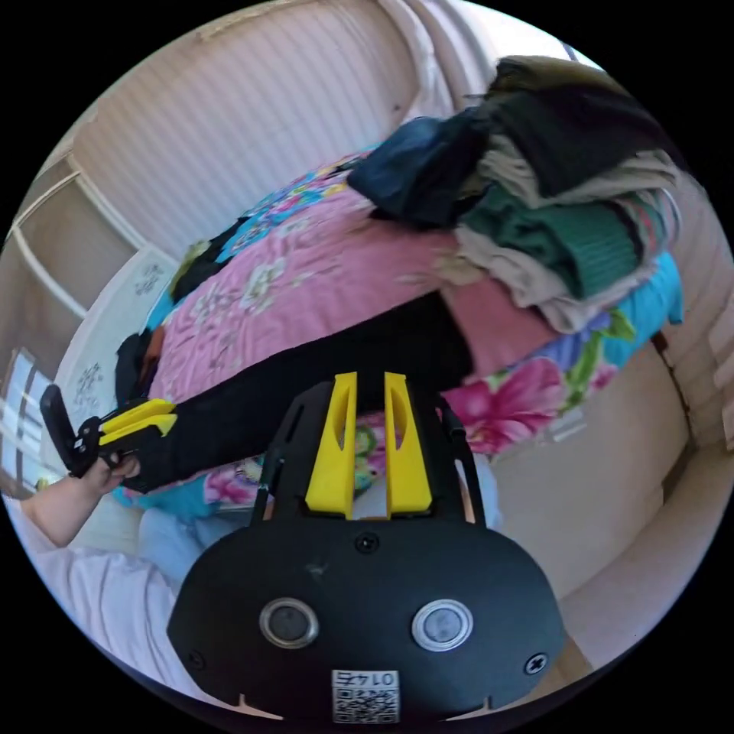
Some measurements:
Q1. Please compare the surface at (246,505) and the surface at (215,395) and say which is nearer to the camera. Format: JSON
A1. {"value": "surface at (246,505)"}

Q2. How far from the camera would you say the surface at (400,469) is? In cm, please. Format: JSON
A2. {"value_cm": 6.9}

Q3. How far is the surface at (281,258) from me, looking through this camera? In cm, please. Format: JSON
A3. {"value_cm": 44.0}

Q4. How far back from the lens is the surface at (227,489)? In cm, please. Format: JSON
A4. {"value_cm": 25.8}

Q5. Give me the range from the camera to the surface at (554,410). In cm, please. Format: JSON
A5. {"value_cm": 17.0}

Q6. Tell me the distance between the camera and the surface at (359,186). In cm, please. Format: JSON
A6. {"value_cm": 28.5}

